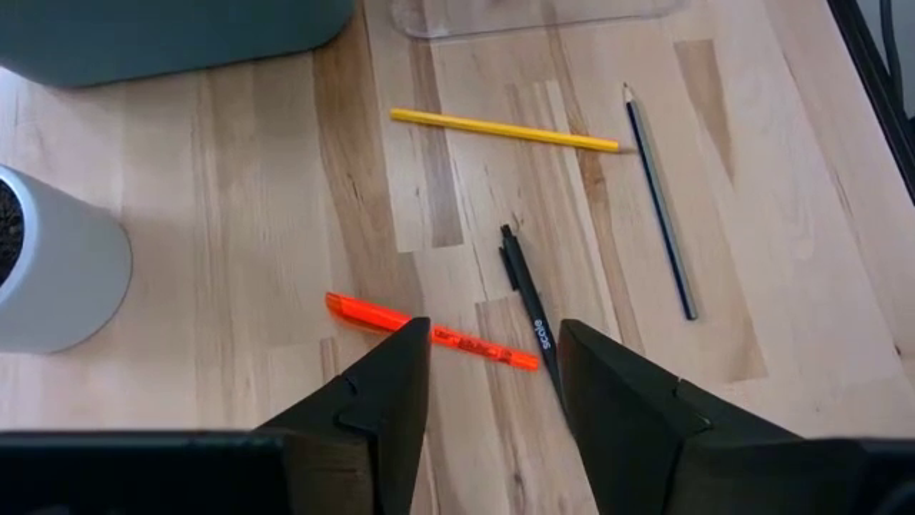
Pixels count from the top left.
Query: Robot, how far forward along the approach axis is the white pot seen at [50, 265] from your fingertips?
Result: 0.125 m
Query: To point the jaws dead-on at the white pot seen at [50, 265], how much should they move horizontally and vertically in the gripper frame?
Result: 0.223 m to the left, 0.027 m down
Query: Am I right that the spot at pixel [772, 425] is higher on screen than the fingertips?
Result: No
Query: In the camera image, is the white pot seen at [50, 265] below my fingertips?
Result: No
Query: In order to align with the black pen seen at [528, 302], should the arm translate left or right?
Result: Right
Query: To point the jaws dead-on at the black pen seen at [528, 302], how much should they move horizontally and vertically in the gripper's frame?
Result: 0.032 m to the right, 0.070 m down
